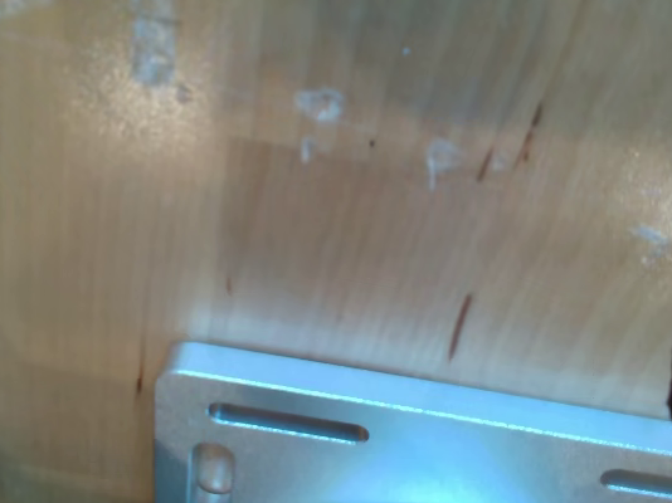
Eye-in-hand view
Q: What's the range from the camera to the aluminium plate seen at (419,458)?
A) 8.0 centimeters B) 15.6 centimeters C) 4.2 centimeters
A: B
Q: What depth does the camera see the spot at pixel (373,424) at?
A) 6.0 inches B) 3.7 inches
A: A
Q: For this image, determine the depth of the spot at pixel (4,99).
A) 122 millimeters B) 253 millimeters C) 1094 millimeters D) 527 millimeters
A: A
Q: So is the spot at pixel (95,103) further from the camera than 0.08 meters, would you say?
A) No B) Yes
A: B
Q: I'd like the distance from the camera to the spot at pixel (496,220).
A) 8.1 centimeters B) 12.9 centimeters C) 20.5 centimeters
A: B
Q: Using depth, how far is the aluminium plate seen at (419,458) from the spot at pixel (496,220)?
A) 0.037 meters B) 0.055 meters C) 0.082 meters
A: B
